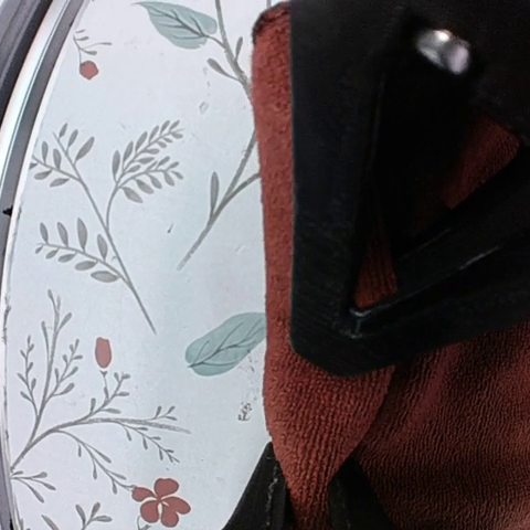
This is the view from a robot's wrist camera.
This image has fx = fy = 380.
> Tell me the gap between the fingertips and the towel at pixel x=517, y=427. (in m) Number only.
0.063
